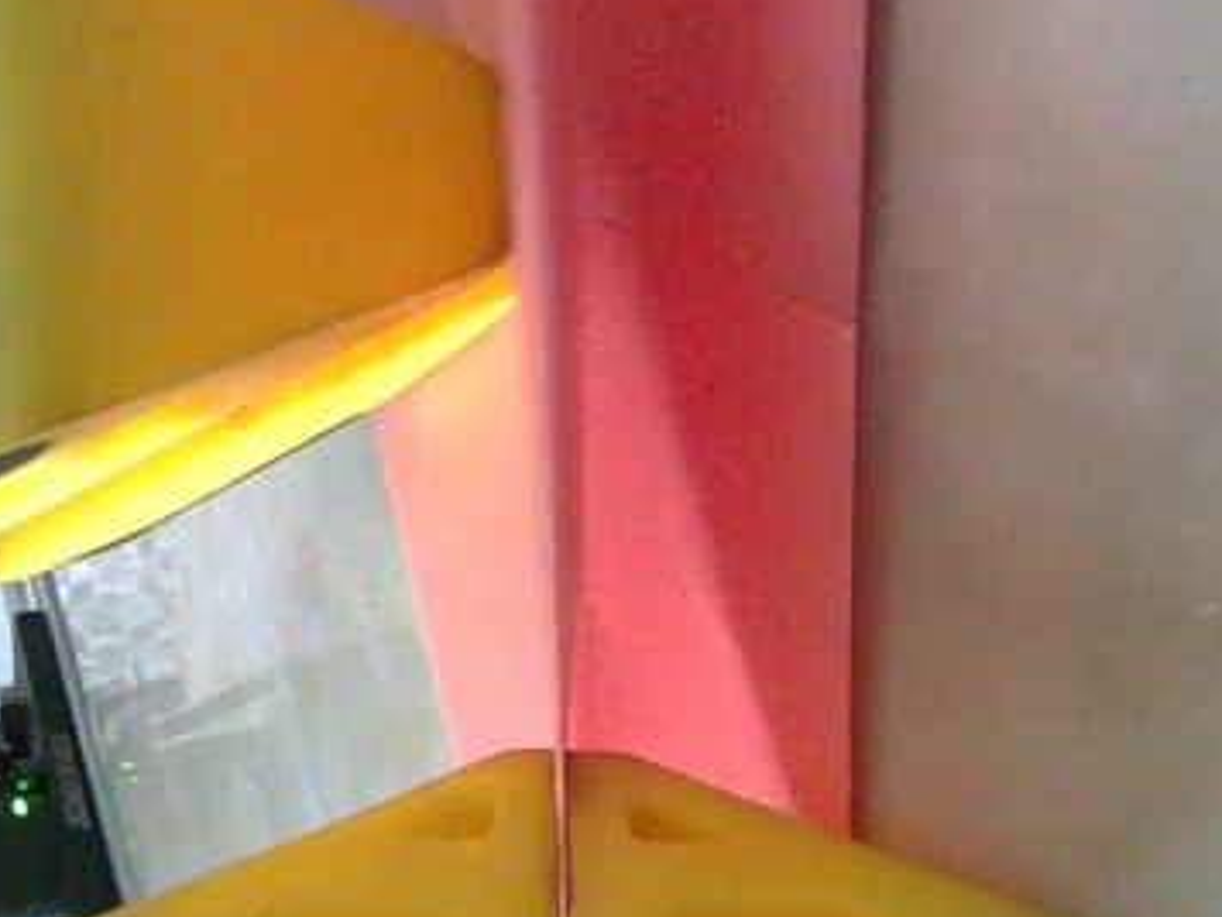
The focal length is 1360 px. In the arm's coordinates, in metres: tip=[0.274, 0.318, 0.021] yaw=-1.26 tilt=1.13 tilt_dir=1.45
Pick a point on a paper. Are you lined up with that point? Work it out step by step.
Paper: at (698, 159)
Going straight down, the gripper lands at: (735, 785)
Error right in the image: about 0.007 m, ignoring height (the point only appears left of the landing spot because of the viewpoint)
Error up in the image: about 0.045 m
Image right, in the arm's axes = (cos(yaw), sin(yaw)) = (cos(-1.26), sin(-1.26)) = (0.306, -0.952)
Image up, in the arm's axes = (-sin(yaw), cos(yaw)) = (0.952, 0.306)
Move = error right * image right + error up * image up = 0.007 * (0.306, -0.952) + 0.045 * (0.952, 0.306) = (0.045, 0.007) m
New position = tip + move = (0.274, 0.318) + (0.045, 0.007) = (0.319, 0.325) m
Distance to move = sqrt(0.045^2 + 0.007^2) = 0.046 m
Lined up (within 0.02 m)? 0.046 >= 0.02, so no
